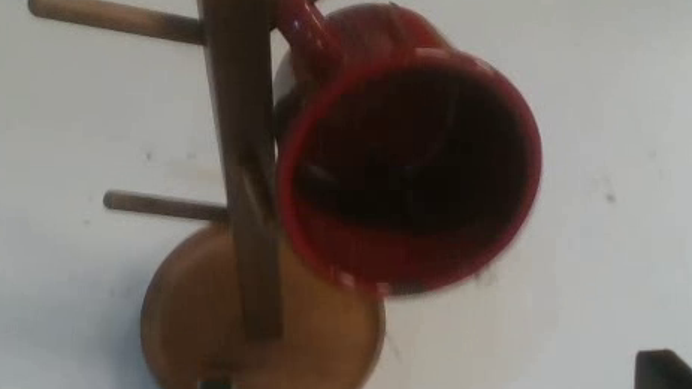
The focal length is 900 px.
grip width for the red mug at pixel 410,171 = 9.1 centimeters.
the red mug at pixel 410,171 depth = 41.0 centimeters.
